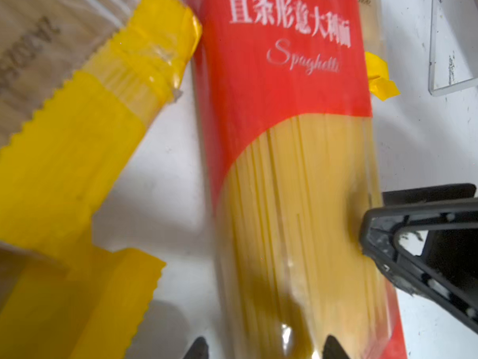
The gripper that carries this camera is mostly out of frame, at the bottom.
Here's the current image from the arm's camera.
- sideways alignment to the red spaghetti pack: 1.4 centimeters to the right.
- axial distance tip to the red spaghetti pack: 2.8 centimeters.
